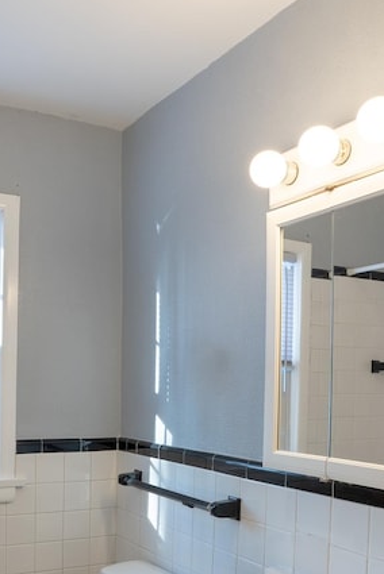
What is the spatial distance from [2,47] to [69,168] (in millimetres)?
583

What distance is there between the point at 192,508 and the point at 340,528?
2.07 ft

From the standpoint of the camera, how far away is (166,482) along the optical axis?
2144 millimetres

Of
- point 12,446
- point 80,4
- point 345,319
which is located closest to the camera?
point 345,319

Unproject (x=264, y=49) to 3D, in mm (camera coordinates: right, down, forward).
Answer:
(190, -666, 1979)

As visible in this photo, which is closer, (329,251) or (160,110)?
(329,251)

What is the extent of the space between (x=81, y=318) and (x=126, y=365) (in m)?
0.27

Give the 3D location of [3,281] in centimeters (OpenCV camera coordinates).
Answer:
(-73, -2, 232)

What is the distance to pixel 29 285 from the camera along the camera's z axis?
237 centimetres

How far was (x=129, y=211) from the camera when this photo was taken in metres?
2.59

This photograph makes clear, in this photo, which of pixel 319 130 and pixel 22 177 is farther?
pixel 22 177

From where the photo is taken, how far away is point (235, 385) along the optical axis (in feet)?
6.24

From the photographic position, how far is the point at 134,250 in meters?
2.52

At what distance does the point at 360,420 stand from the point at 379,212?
0.48m

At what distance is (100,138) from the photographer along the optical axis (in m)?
2.65

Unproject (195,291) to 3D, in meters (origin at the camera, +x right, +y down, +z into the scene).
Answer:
(0.00, 0.03, 2.14)

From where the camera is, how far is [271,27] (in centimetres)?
196

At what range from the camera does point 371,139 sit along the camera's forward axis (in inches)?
58.8

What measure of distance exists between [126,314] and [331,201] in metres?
1.15

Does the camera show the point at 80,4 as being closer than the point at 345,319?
No

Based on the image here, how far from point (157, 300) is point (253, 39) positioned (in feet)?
2.91

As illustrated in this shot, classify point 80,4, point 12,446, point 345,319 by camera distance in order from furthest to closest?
point 12,446 → point 80,4 → point 345,319

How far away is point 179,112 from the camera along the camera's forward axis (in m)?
2.34
